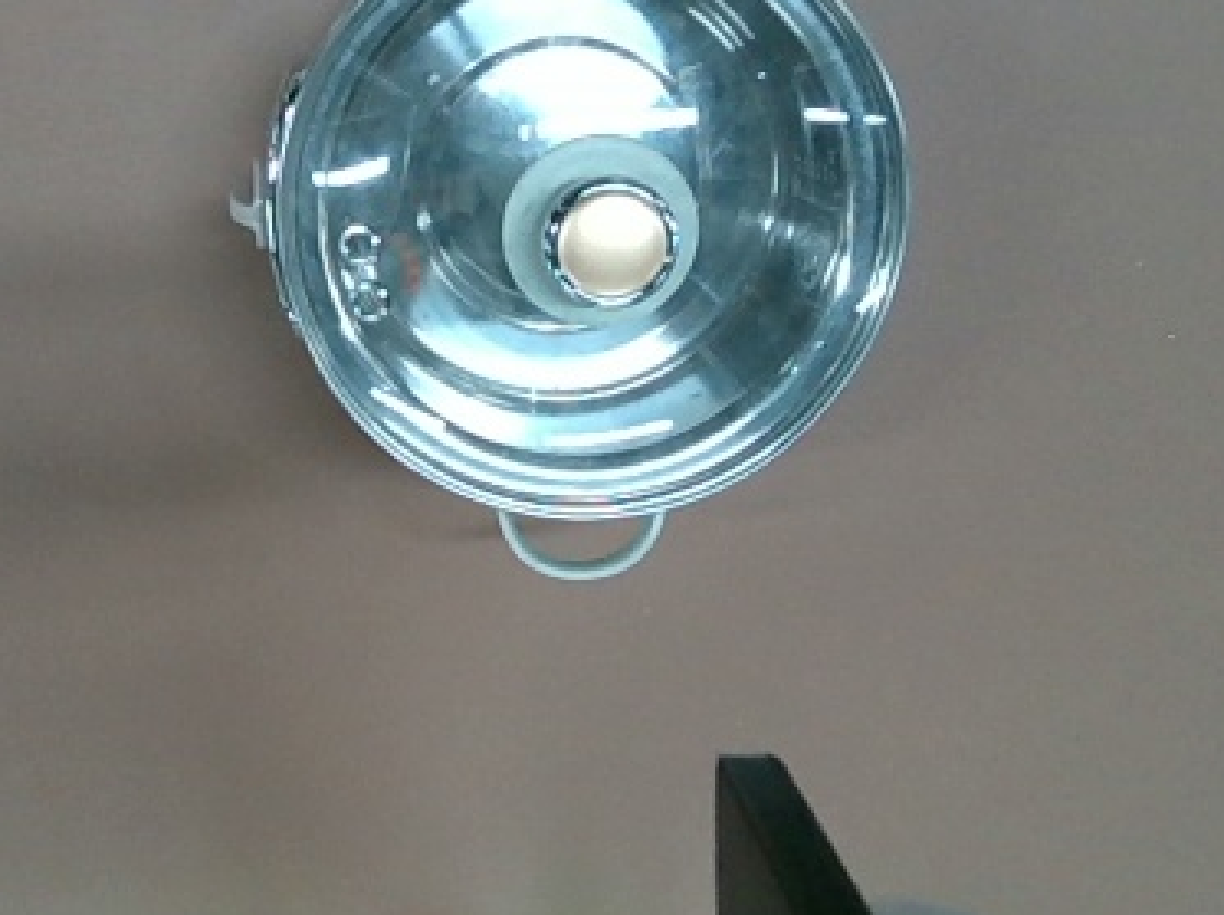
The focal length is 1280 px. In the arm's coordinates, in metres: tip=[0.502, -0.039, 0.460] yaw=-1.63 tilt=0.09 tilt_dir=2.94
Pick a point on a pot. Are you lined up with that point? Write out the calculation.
Pot: pixel (575, 208)
Spot straight below the gripper: (405, 266)
Error right in the image ≈ 0.062 m
Error up in the image ≈ 0.039 m
Image right, in the arm's axes = (cos(yaw), sin(yaw)) = (cos(-1.63), sin(-1.63)) = (-0.059, -0.998)
Image up, in the arm's axes = (-sin(yaw), cos(yaw)) = (0.998, -0.059)
Move = error right · image right + error up · image up = 0.062 · (-0.059, -0.998) + 0.039 · (0.998, -0.059) = (0.035, -0.064) m
Goal = tip + move = (0.502, -0.039) + (0.035, -0.064) = (0.537, -0.103) m
Length of the move = √(0.035² + (-0.064)²) = 0.073 m
Lined up (within 0.02 m)? 0.073 ≥ 0.02, so no
